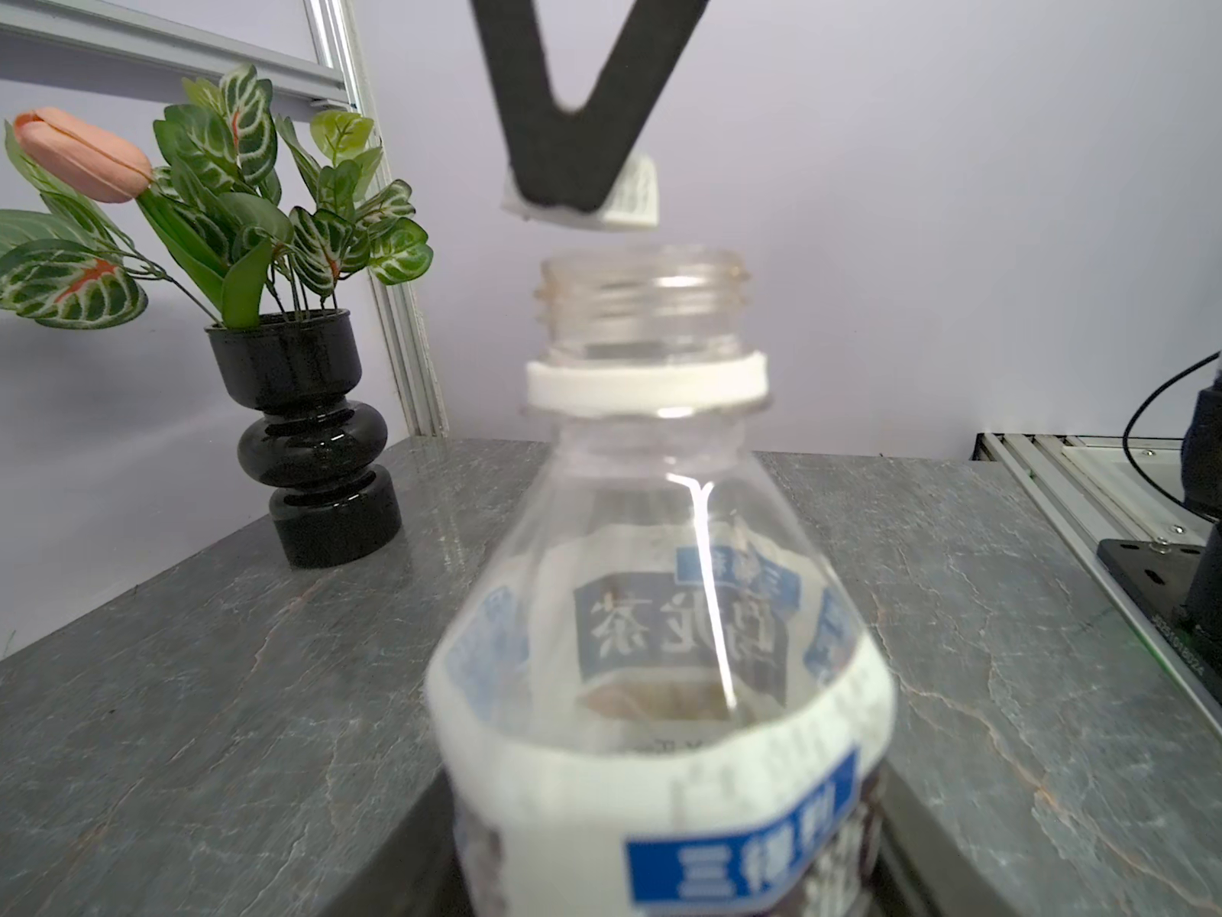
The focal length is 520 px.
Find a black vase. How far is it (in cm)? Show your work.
Location: (289, 361)
Endpoints: (281, 315), (341, 562)
Apparent span = √((341 − 281)² + (562 − 315)²) = 254 px
True span ≈ 18.1 cm
Depth = focal length × true span / apparent span = 520 × 18.1 / 254 = 37.1 cm
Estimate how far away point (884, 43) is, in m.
0.474
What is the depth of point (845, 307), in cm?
56.2
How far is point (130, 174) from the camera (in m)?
0.264
